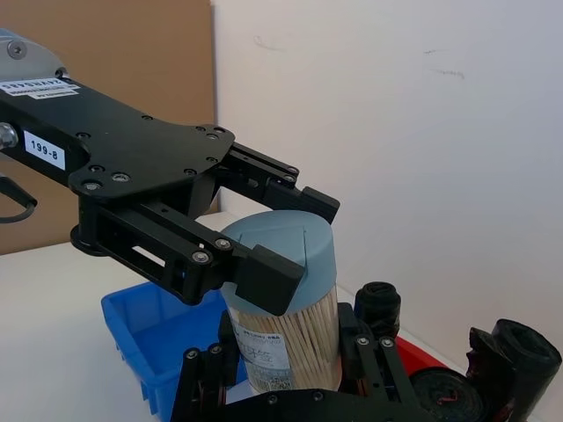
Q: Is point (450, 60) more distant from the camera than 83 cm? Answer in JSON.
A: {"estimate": false}
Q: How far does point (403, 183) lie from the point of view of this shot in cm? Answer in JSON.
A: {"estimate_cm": 46}
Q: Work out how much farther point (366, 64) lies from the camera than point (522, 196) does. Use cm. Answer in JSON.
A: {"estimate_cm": 13}
